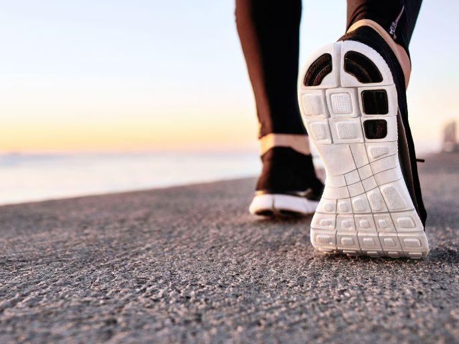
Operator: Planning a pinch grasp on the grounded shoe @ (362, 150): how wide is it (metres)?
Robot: Looks like 0.091 m.
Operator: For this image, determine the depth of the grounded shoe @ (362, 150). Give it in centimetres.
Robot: I'd say 62.7 cm.
